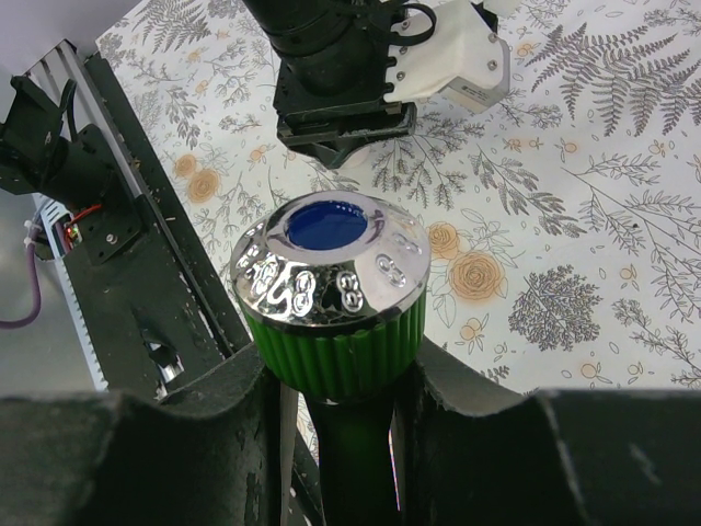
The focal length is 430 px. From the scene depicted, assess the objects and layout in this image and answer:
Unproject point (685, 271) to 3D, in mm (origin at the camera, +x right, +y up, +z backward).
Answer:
(223, -4, -281)

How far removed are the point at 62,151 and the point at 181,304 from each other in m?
0.199

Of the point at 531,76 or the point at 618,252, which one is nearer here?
the point at 618,252

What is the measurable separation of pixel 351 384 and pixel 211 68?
0.517 metres

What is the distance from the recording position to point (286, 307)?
0.075m

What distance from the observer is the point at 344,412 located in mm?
96

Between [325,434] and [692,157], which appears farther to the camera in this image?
[692,157]

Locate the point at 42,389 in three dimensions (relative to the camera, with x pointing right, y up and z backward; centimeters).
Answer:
(-30.7, -12.5, -42.5)

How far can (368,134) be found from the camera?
0.299 m

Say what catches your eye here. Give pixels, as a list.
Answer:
- bright green water faucet [348,329]

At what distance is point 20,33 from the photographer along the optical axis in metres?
0.605

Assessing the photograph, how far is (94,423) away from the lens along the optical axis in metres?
0.034

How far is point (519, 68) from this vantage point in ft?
1.216

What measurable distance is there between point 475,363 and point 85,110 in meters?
0.574

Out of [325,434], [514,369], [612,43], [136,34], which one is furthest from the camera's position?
[136,34]

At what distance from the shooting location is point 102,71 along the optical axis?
584mm

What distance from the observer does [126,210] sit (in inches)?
18.03

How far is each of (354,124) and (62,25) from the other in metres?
0.592
